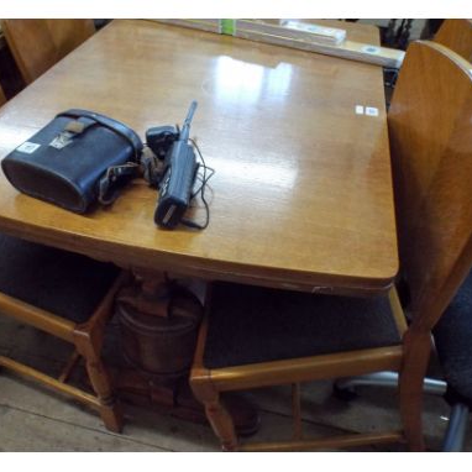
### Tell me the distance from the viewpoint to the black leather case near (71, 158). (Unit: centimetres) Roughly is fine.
95 centimetres, roughly.

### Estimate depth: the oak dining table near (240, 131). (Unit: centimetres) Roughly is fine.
Roughly 115 centimetres.

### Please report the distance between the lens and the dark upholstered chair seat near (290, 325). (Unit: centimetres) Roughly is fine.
It's 113 centimetres away.

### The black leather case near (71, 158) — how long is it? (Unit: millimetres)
It comes to about 220 millimetres.

